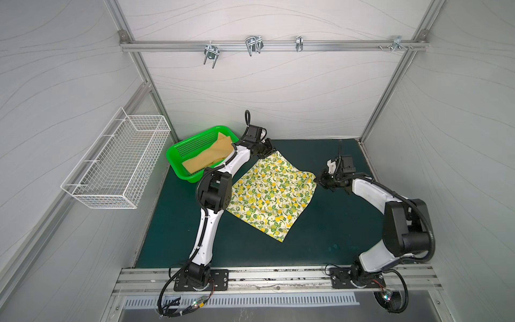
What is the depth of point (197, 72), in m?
0.928
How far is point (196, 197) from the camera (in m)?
0.572
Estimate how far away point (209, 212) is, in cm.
63.1
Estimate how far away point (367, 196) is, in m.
0.608
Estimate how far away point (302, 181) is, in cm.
100.8
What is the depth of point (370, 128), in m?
1.184
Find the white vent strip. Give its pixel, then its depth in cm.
(130, 302), 70.8 cm
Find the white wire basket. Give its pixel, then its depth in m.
(117, 168), 0.702 m
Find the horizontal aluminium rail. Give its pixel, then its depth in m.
(267, 46), 0.819 m
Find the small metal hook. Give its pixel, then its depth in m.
(299, 46), 0.800 m
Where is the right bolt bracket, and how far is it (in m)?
(397, 43), 0.786 m
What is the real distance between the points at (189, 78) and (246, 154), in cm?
51.7
